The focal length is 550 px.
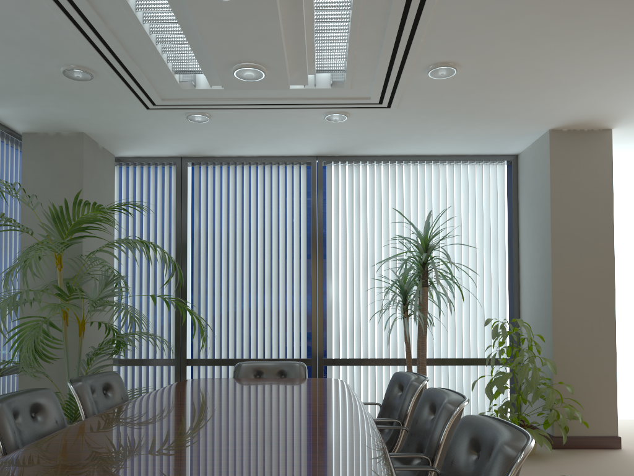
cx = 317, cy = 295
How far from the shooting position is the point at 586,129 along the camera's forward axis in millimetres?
5236

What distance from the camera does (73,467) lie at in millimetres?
1913

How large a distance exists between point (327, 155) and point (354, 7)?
2960 millimetres

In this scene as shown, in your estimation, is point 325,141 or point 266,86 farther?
point 325,141

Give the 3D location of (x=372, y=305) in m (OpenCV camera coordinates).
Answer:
(0.63, 0.10, 6.16)

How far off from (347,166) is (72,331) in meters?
3.41

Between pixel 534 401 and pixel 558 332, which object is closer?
pixel 534 401

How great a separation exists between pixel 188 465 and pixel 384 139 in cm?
437

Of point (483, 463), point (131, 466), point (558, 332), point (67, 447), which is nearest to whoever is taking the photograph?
point (131, 466)

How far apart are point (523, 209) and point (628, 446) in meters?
2.58

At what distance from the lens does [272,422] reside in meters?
2.68

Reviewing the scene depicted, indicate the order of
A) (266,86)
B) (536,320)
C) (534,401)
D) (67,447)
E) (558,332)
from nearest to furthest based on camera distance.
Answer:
(67,447) → (266,86) → (534,401) → (558,332) → (536,320)

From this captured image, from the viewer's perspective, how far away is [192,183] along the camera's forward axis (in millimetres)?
6271

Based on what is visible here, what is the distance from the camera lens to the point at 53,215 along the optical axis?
4.31 m

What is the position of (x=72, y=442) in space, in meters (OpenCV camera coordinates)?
(-1.02, 0.61, 2.27)

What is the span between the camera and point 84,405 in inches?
138

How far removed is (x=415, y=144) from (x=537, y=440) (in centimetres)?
311

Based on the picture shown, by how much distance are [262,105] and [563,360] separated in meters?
3.61

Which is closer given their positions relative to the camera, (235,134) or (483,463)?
(483,463)

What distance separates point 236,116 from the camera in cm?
488

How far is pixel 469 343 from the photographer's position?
6.12 m

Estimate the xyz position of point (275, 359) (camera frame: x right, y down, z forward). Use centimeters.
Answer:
(-46, 70, 607)

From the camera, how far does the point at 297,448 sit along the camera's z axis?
2.17 meters
